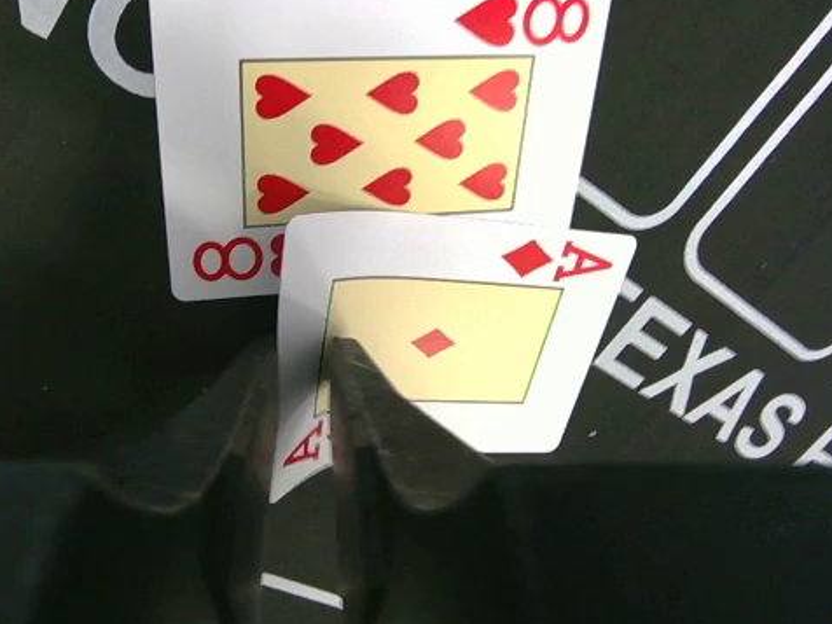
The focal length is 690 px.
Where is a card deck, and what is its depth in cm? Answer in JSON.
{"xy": [317, 91], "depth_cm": 12.9}
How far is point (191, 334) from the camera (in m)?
0.145
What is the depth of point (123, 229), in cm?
13.2
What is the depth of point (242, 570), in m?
0.082
